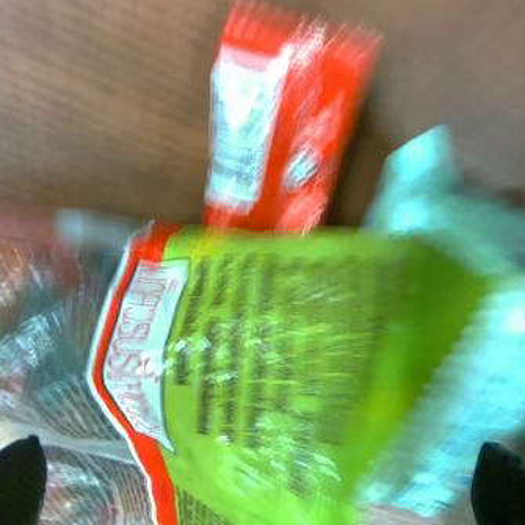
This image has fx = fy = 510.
Relative to the claw's center line in the wrist camera, how far up or down is the red packet near (292, 63)? (in cm)
Answer: up by 6.8 centimetres
Along the gripper's forward direction, how far do the fingertips have left to the red packet near (292, 63)? (in cm)
Answer: 6.0 centimetres
